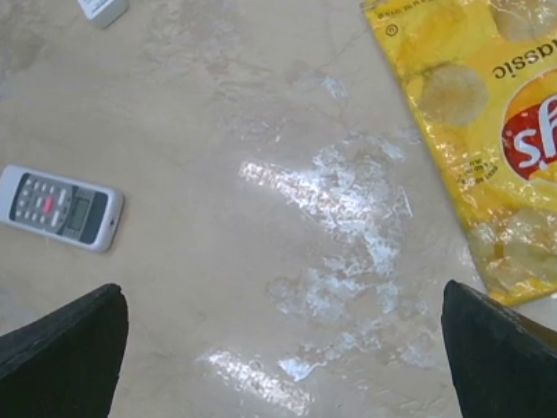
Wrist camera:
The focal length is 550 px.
Between point (405, 241) and point (209, 211), the one closer to the camera is point (405, 241).
In this photo, of point (554, 119) and point (255, 334), the one closer to the camera is point (554, 119).
The camera sees point (51, 359) at a depth of 102 mm.
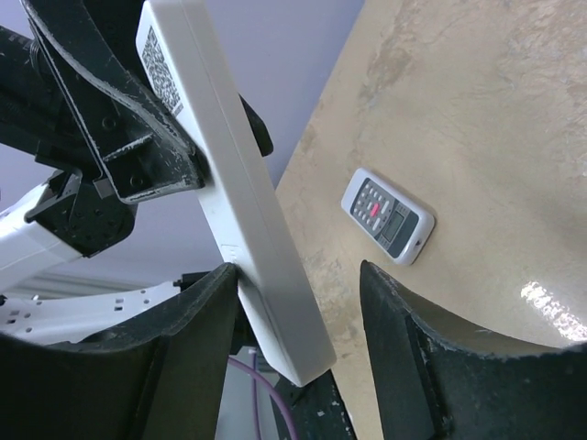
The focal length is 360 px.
Between point (525, 99) and point (270, 398), the one closer to the camera is point (525, 99).
In this photo, of point (277, 257) and point (548, 208), the one closer to the camera is point (277, 257).
The camera sees point (419, 412) at a depth of 73 mm.
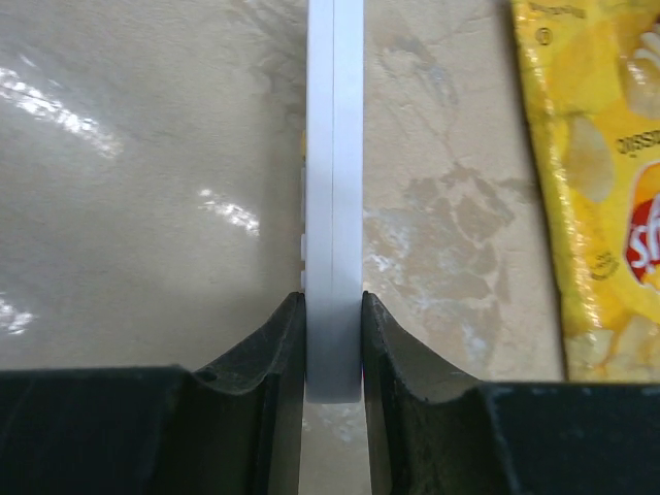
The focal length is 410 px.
Between point (429, 107) and point (31, 108), the one closer to the camera is point (31, 108).
In this photo, of point (614, 260) and point (240, 347), the one closer to the camera is point (240, 347).
The camera sees point (397, 425) at a depth of 63 mm.
